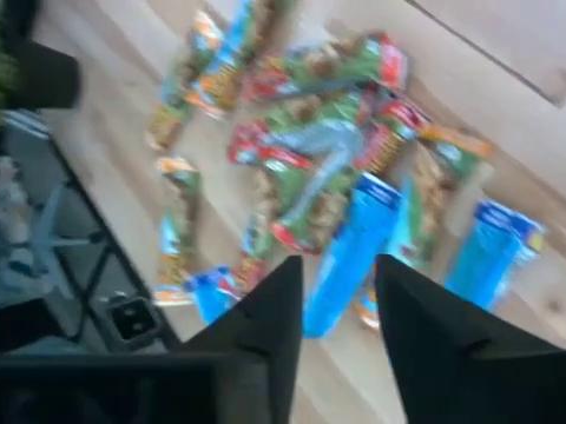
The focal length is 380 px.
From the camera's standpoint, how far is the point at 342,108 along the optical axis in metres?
0.243

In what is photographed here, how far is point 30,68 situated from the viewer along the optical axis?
0.421m

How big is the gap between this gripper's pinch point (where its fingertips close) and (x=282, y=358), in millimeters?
44

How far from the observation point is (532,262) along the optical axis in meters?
0.202

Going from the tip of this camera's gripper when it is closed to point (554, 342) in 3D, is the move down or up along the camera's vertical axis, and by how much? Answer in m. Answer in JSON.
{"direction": "down", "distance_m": 0.054}

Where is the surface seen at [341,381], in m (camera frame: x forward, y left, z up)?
(0.286, -0.044, -0.127)

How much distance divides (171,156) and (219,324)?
0.341 m

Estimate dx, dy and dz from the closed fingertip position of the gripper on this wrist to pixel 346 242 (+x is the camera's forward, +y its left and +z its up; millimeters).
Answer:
(142, -23, -2)

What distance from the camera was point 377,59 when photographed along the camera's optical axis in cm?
22.6

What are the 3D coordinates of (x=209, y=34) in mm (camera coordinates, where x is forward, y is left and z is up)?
(317, 60, 146)

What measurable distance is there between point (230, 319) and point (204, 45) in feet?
0.983

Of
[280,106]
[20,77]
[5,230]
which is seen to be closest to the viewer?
[280,106]

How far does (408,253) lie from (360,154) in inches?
2.65

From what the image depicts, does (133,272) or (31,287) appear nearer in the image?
(133,272)

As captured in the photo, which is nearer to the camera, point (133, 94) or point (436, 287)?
point (436, 287)

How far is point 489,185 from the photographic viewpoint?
21.2 cm

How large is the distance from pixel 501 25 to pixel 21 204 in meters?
2.917

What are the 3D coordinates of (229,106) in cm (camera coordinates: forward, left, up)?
(32.3, 4.4, 8.8)

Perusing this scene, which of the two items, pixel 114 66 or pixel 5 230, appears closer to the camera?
pixel 114 66

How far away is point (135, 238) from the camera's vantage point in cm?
43.5

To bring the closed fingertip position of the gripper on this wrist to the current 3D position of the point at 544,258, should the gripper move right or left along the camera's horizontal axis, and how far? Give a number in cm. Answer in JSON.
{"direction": "right", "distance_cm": 12.4}

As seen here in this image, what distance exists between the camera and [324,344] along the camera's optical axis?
0.958 feet

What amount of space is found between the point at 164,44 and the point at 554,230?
362 millimetres

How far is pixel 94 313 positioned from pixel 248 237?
7.465ft

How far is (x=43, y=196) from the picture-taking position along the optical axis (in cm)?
241.9

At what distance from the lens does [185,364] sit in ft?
0.112

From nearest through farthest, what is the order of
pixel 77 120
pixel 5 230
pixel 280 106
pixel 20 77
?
pixel 280 106, pixel 20 77, pixel 77 120, pixel 5 230
